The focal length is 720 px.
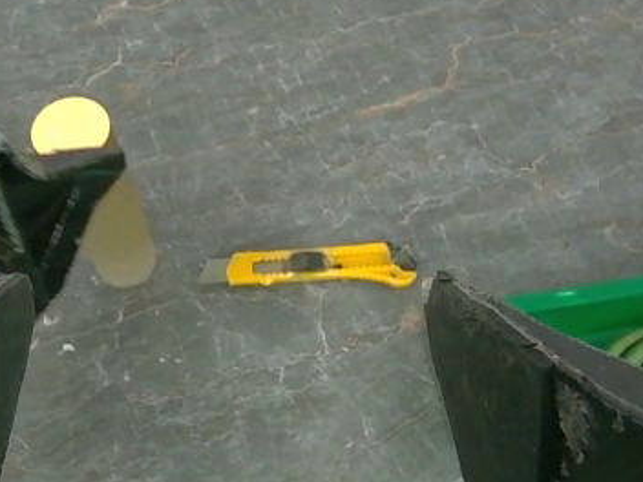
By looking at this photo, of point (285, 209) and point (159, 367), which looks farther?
point (285, 209)

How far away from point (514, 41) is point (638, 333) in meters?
0.261

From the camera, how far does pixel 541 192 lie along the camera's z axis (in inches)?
21.11

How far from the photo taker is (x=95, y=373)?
0.458 metres

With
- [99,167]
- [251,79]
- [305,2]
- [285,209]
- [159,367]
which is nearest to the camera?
[99,167]

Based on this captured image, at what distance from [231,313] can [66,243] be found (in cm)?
20.9

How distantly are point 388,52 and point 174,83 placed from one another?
17.6 centimetres

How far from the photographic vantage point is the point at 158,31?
0.582 meters

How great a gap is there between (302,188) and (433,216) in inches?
3.78

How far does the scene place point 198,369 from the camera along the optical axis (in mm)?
464

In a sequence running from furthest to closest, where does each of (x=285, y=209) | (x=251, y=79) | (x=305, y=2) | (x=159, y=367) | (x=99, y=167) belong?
(x=305, y=2), (x=251, y=79), (x=285, y=209), (x=159, y=367), (x=99, y=167)

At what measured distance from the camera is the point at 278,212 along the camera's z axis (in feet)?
1.694

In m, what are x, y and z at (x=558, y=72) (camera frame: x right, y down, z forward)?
(0.187, -0.135, 0.586)

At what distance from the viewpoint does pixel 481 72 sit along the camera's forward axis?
58.1 cm

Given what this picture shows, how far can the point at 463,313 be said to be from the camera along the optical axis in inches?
5.25

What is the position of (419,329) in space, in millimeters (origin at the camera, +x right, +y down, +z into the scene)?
(63, 58, 486)

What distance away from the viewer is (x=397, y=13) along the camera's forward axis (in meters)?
0.604

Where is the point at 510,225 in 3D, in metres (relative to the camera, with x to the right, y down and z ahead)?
(0.132, -0.012, 0.524)

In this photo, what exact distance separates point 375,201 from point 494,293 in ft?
0.337

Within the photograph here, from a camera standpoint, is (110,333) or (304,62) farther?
(304,62)

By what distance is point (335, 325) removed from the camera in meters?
0.483

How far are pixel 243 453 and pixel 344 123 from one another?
25.6cm
